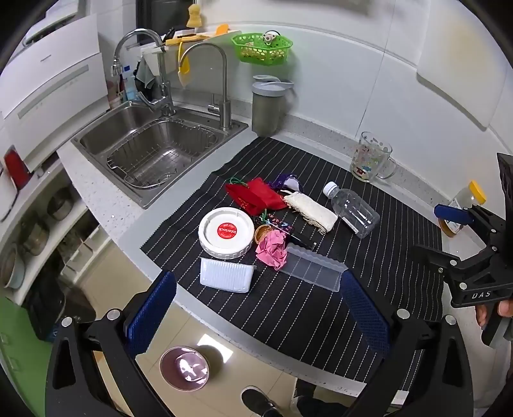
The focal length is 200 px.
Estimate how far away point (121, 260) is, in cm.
109.0
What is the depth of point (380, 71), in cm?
30.3
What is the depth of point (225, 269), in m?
0.254
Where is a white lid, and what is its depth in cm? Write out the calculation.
Location: (226, 232)
Endpoints: (198, 233), (253, 233)
Span in the image = 253 − 198 = 55 px
Real span ≈ 9.1 cm
Depth = focal length × real span ÷ span in the image = 200 × 9.1 ÷ 55 = 33.1 cm
